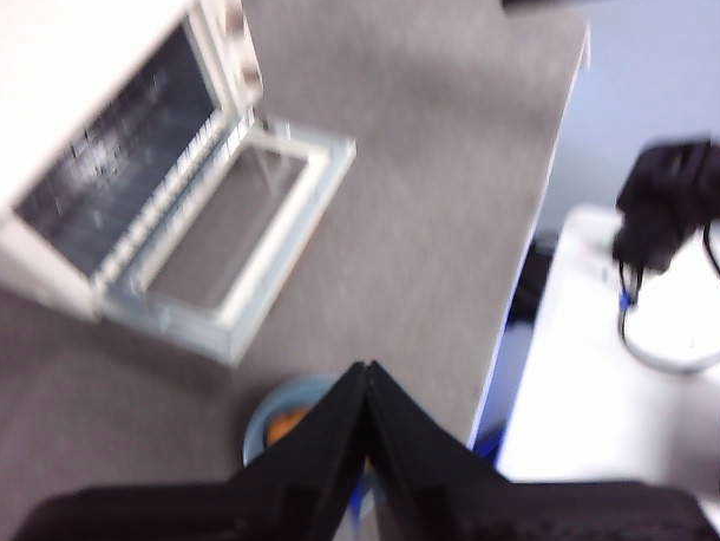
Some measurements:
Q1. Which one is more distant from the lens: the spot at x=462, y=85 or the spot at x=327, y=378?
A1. The spot at x=462, y=85

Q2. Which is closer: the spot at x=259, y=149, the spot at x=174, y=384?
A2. The spot at x=174, y=384

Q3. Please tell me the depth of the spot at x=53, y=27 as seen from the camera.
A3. 48.5 cm

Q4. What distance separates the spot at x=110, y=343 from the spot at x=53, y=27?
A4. 30.4 cm

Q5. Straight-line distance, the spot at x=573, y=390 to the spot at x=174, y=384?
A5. 39.0 cm

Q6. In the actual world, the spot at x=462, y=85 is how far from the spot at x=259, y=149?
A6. 28.3 cm

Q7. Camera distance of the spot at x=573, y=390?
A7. 51.3 cm

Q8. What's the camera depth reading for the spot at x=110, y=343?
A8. 56.4 cm

